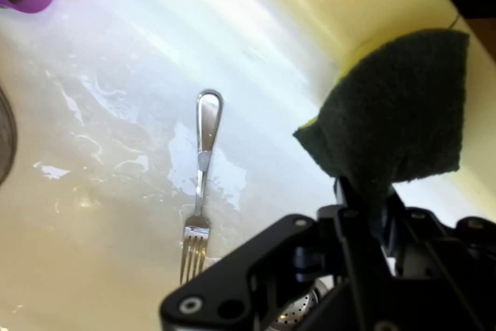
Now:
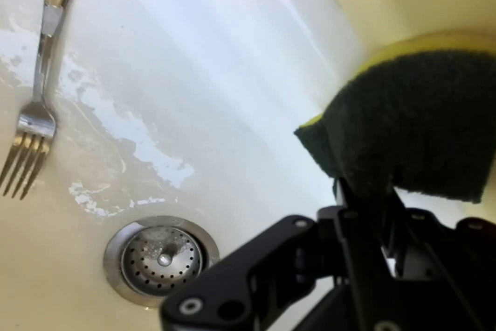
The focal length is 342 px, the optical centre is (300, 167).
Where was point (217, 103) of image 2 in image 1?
[320, 189]
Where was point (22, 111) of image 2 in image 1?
[186, 223]
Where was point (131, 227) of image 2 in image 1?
hidden
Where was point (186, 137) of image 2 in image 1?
hidden
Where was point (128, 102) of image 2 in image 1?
[257, 201]
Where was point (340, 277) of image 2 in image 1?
on the gripper
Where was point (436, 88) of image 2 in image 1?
moved
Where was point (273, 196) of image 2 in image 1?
hidden
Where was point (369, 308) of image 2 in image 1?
on the gripper
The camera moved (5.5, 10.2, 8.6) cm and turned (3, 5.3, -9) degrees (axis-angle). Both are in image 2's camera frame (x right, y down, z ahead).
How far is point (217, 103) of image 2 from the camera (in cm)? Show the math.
Same point in image 1: (320, 189)
Lens distortion: small
With the camera's turn undone = (320, 189) rotated by (-3, -5.3, 9) degrees = (283, 207)
Disparity in y = 207 - 103 = 104 px
Pixels from centre = 207 - 167 = 40 px
Depth = (focal length * move down - pixels from centre * move ahead) / disparity = (342 * 10.2 - 40 * 8.6) / 104 = (3488.4 - 344) / 104 = 3144.4 / 104 = 30.2 cm
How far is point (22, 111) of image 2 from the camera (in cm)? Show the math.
Same point in image 1: (186, 223)
Lens distortion: small
With the camera's turn undone = (186, 223) rotated by (-3, -5.3, 9) degrees = (139, 222)
Disparity in x = 139 - 22 = 117 px
Pixels from centre = 139 - 300 = -161 px
Depth = (focal length * move right - pixels from centre * move ahead) / disparity = (342 * 5.5 - (-161) * 8.6) / 117 = (1881 - (-1384.6)) / 117 = 3265.6 / 117 = 27.9 cm
